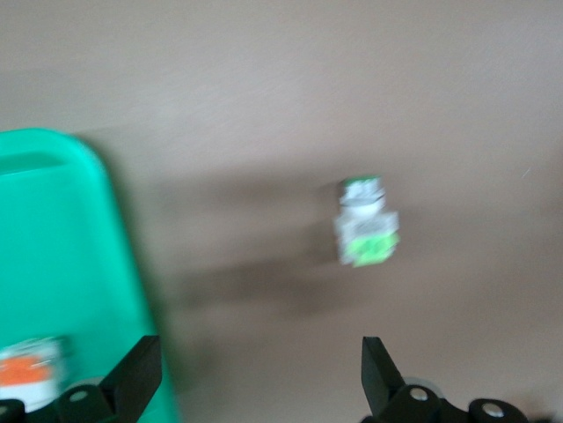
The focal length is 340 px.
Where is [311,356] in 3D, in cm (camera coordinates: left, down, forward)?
(-2.4, 12.3, 29.8)

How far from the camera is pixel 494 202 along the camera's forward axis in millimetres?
291

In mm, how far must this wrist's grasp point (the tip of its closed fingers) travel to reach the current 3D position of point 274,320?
125

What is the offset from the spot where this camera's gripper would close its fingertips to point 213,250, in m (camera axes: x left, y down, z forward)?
(0.045, -0.035, 0.103)

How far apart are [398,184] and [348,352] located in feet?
0.500

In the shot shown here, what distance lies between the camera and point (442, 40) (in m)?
0.258

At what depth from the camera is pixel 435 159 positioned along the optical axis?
0.277 metres

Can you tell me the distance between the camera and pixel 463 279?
0.302m

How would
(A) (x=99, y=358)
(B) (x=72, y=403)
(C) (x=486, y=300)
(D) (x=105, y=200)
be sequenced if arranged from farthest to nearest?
(C) (x=486, y=300), (A) (x=99, y=358), (D) (x=105, y=200), (B) (x=72, y=403)

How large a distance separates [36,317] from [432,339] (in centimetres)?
33.2

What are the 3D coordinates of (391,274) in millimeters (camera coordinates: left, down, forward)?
(-92, 51, 292)

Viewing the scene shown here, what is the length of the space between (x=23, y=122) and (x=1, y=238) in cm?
8.6

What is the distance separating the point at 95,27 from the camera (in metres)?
0.228

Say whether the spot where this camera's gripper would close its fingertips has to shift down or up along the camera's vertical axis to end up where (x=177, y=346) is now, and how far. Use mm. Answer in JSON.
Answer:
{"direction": "down", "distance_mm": 46}

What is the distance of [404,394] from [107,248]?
201mm

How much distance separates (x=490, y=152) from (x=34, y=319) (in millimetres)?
388

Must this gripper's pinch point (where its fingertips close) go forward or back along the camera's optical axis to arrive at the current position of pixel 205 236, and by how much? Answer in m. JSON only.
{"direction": "forward", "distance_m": 0.100}

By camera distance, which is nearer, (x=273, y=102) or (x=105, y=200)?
(x=105, y=200)

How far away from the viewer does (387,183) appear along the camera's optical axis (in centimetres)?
27.6

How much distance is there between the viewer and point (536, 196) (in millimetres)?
295

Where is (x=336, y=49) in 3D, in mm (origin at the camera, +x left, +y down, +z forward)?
(-39, -122, 250)

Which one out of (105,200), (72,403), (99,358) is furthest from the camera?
(99,358)

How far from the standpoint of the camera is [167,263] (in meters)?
0.264

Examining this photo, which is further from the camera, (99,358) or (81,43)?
(99,358)

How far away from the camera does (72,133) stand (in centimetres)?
23.8

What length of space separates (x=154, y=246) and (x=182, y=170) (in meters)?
0.062
